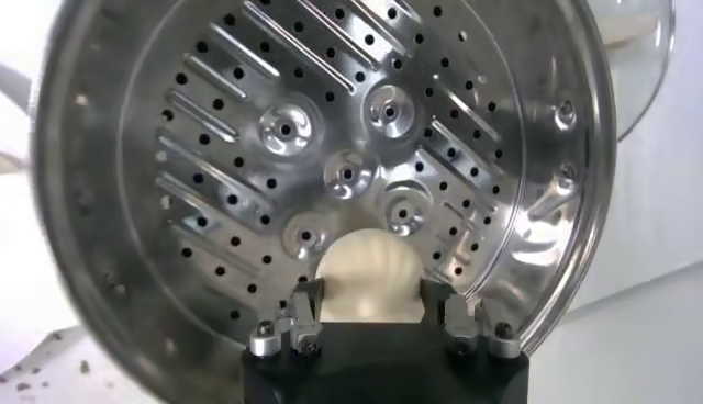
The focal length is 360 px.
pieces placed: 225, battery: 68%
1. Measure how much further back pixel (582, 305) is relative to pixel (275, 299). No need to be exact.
0.27 m
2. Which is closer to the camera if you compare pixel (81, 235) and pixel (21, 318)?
Pixel (81, 235)
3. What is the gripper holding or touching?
It is holding a pale, rounded object that looks like a bun.
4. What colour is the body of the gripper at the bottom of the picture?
Black
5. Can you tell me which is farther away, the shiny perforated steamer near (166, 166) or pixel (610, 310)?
Pixel (610, 310)
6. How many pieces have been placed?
225 pieces
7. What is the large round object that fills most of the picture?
A metal steamer basket
